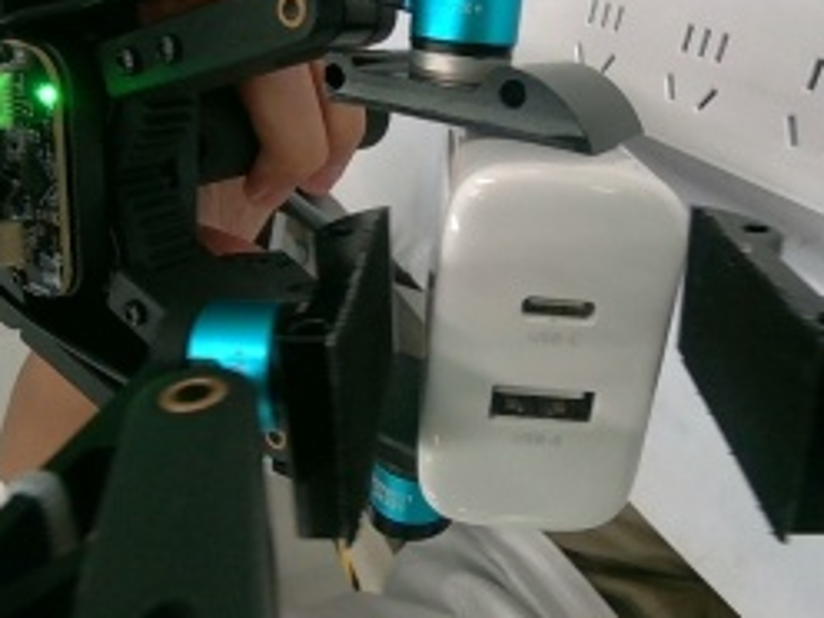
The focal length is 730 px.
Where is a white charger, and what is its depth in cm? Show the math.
Location: (559, 260)
Edge pixels: (428, 325), (663, 348)
Size in pixels = sqrt((663 - 428)^2 + (348 - 325)^2) = 236 px
True size ≈ 2.2 cm
Depth = focal length * true size / size in pixels = 730 * 2.2 / 236 = 6.8 cm
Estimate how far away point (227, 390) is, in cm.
8.0
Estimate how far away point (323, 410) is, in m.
0.089
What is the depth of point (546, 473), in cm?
7.3
